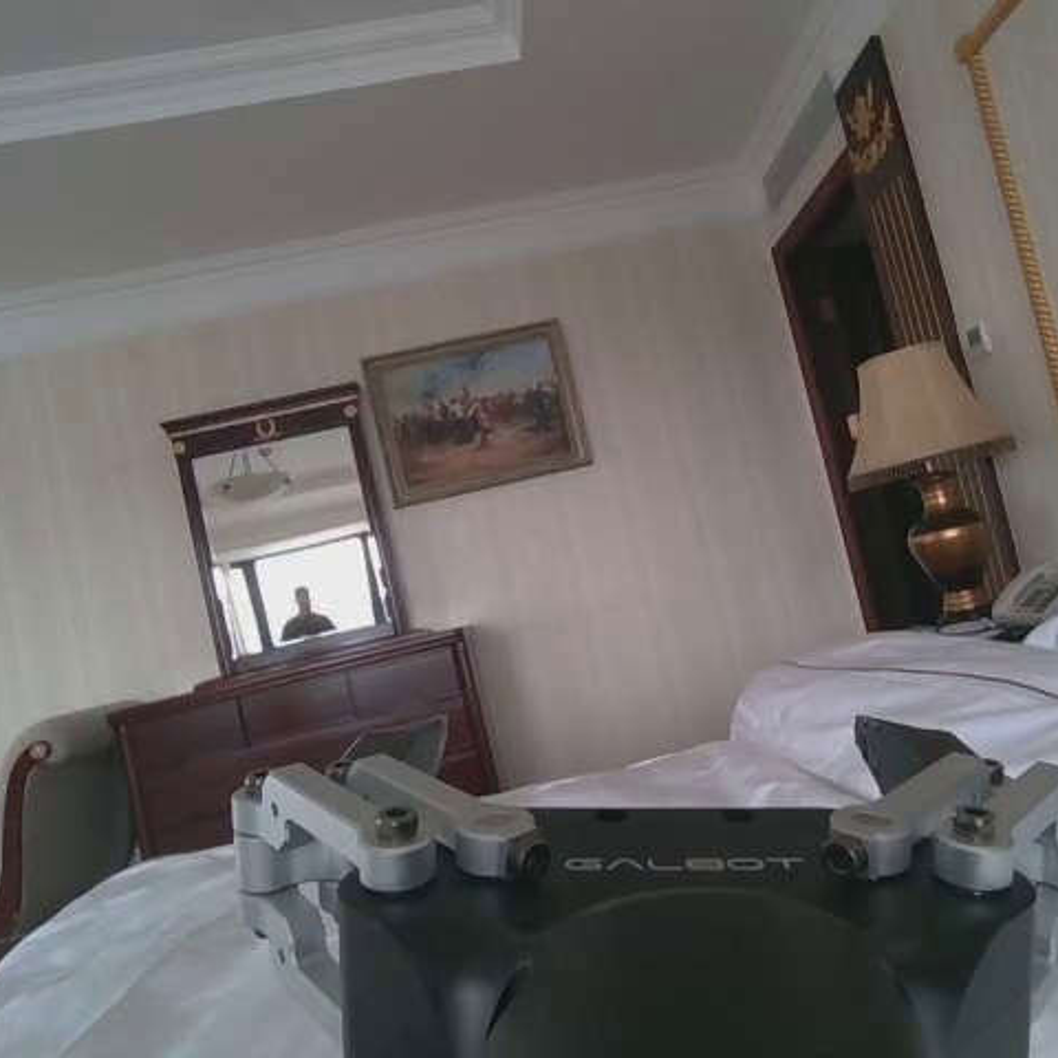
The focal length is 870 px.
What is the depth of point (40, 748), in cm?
247.9
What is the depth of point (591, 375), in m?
3.520
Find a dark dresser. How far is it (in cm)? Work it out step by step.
Location: (192, 743)
Opposite edges: (128, 774), (478, 706)
Span in pixels = sqrt((478 - 128)^2 + (774 - 706)^2) = 357 px
True span ≈ 113.0 cm
Depth = focal length * true span / span in pixels = 870 * 113.0 / 357 = 275.4 cm
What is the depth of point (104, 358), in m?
3.304
